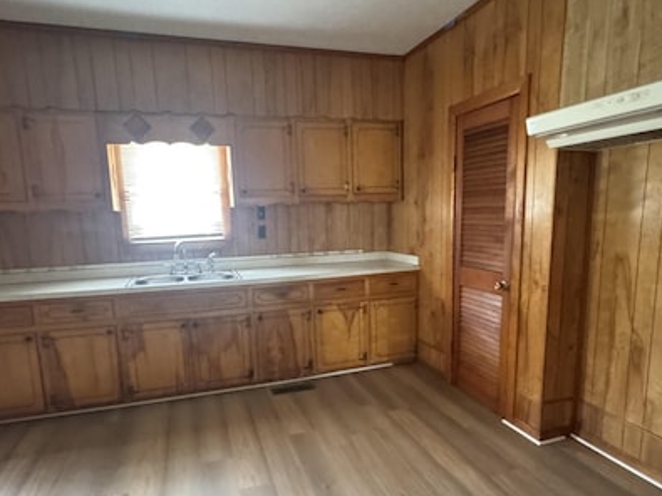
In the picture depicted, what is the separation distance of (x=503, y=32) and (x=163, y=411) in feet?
11.0

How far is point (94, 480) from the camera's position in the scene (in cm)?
222

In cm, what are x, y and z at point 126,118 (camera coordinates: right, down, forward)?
(-154, -96, 336)

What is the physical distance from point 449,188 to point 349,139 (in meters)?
1.08

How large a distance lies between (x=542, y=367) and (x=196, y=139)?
9.71 feet

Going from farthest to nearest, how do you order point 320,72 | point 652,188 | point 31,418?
point 320,72 → point 31,418 → point 652,188

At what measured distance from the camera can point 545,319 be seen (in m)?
2.44

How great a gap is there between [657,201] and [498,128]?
103 cm

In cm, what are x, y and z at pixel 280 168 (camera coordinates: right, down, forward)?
(-43, -66, 375)

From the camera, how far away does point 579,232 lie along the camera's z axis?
2.44 m

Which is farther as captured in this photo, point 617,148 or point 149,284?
point 149,284

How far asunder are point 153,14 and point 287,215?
1.76 metres

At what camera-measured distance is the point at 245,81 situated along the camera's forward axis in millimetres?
3659

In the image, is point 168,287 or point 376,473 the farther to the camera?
point 168,287

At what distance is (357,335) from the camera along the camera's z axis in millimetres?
3702

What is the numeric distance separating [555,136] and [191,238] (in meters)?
2.81

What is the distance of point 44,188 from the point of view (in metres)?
3.19

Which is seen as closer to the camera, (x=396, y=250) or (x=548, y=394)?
(x=548, y=394)

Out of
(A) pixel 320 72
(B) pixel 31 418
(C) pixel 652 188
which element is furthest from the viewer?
(A) pixel 320 72

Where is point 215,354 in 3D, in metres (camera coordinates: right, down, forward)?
(-0.90, 0.84, 3.30)

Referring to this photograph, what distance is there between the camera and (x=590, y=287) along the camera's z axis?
8.05 feet

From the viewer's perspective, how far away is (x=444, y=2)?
9.79ft

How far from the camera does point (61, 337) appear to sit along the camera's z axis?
2957 millimetres
